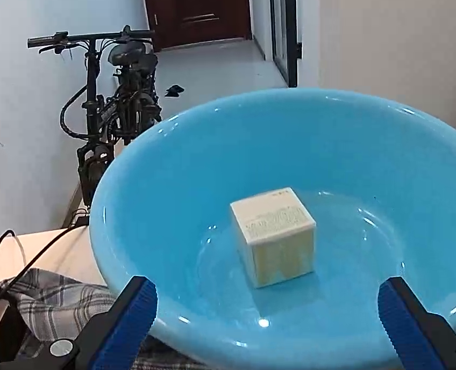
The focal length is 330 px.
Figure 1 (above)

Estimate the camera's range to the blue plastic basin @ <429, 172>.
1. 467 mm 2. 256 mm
2
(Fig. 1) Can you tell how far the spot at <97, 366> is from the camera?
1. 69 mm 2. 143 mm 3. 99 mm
1
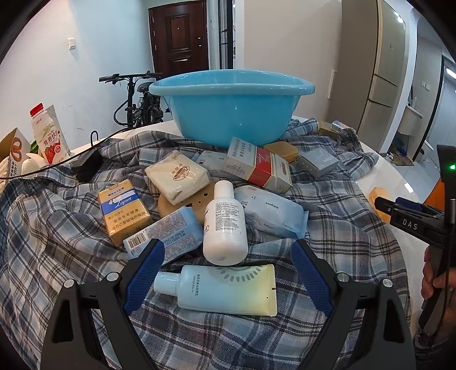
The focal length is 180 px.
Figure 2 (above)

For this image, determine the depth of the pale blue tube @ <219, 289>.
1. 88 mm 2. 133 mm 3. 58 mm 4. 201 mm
2
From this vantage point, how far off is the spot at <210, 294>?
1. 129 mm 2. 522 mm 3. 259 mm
1
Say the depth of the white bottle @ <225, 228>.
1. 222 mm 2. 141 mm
2
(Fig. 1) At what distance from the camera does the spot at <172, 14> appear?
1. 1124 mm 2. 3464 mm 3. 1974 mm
2
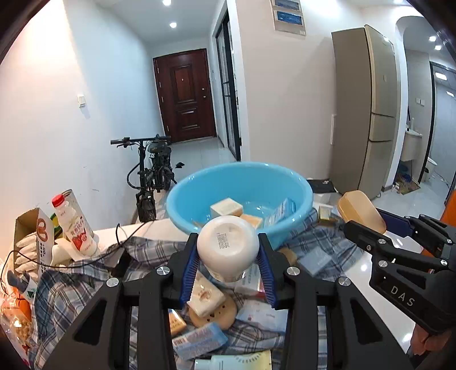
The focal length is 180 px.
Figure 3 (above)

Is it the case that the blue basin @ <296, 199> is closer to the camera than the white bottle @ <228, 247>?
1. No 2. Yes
1
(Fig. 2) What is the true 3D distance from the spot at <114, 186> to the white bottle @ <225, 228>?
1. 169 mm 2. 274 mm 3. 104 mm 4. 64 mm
1
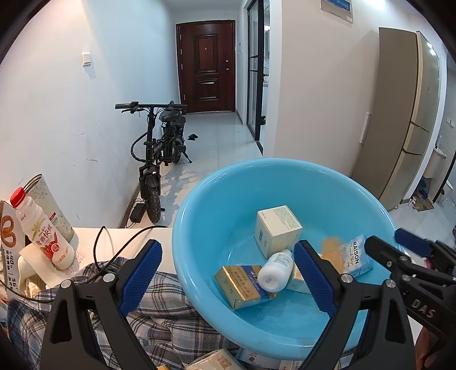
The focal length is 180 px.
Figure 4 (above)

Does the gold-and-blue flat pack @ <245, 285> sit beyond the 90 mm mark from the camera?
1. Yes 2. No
1
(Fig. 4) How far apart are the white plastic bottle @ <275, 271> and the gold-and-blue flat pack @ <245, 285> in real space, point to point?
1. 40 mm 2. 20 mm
1
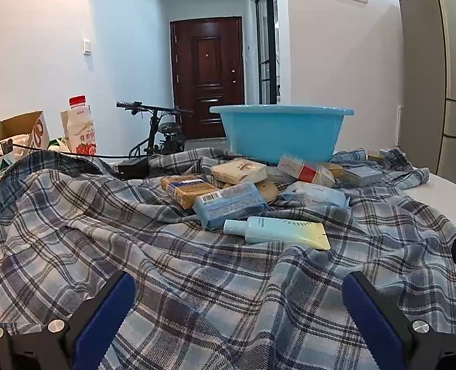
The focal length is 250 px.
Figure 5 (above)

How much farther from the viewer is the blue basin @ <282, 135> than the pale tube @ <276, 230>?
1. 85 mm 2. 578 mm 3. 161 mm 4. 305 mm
3
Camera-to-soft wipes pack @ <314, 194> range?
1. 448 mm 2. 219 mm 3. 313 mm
3
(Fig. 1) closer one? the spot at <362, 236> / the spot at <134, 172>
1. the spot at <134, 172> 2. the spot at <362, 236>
1
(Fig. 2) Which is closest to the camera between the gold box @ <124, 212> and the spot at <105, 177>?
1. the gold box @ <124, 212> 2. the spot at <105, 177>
1
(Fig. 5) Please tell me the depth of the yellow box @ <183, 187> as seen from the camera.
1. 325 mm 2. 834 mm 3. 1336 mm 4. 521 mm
1
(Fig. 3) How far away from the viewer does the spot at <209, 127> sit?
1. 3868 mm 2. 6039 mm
1
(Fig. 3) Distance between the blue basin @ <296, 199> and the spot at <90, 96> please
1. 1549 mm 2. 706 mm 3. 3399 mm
1
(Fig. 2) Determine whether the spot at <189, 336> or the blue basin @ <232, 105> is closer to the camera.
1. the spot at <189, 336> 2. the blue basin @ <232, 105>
1
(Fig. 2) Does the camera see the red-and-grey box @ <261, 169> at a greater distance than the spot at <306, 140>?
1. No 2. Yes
1
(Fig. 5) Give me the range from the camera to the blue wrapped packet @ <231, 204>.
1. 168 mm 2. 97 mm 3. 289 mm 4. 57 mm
3
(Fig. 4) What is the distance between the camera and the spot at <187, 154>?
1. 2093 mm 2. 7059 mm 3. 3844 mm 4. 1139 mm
1
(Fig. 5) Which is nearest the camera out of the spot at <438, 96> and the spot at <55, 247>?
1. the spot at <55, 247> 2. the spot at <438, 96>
1
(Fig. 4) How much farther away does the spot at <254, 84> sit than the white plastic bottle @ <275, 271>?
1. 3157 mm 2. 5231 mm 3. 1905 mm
3
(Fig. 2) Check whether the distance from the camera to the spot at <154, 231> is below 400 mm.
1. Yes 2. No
1
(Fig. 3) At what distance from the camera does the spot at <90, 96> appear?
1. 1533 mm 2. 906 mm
2
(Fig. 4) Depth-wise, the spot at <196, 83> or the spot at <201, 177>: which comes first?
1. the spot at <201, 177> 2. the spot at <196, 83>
1
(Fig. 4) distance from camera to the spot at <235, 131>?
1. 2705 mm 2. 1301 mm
1
